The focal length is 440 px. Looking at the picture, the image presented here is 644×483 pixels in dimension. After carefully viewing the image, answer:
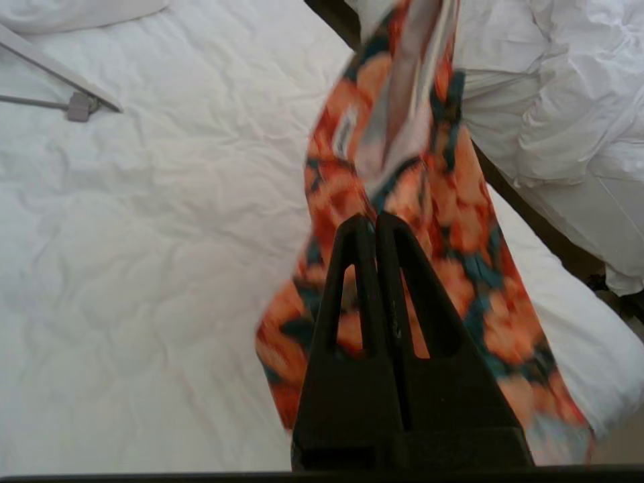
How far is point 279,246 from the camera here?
0.633m

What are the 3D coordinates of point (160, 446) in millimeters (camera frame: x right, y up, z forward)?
(-166, -211, 448)

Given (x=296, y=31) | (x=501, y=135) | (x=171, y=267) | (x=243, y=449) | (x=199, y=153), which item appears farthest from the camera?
(x=501, y=135)

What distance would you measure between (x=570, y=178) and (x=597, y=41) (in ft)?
1.054

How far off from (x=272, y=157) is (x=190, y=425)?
0.431 meters

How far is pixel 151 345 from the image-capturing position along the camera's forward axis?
50.8cm

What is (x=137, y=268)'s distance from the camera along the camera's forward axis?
22.18 inches

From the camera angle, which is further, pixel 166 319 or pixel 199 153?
pixel 199 153

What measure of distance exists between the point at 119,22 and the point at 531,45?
95.1 cm

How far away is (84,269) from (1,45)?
1.462 feet

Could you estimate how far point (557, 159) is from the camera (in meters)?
1.085

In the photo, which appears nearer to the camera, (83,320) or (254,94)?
(83,320)

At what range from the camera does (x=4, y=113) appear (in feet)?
2.191

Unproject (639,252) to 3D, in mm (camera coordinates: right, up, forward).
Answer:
(800, -28, 1066)

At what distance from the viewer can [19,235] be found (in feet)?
1.837

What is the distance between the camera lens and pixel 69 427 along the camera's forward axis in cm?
44.3

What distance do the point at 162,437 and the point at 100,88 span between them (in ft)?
1.917

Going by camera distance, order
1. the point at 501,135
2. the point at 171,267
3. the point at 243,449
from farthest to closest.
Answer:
the point at 501,135
the point at 171,267
the point at 243,449

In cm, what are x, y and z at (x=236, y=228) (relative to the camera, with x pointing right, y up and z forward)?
(-12.3, 1.9, 63.5)

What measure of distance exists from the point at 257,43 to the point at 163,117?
292 millimetres

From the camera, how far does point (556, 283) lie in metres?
0.713

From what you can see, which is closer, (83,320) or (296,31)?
(83,320)

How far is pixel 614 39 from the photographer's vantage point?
101.7 centimetres
